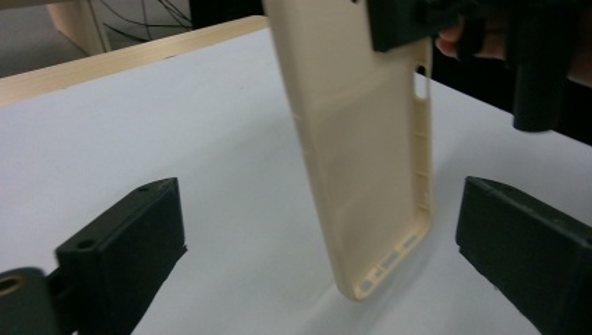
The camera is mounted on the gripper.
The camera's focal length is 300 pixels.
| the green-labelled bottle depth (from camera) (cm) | No green-labelled bottle in this image. |
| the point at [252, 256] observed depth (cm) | 22.4 |
